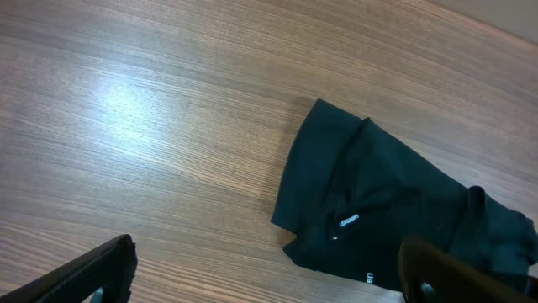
viewer distance to the black fabric located at <361, 184>: 37.3 centimeters
fingertip-to-white logo located at <346, 221> distance: 30.5 centimeters
left or right from the fingertips to the black fabric located at <361, 184>: Right
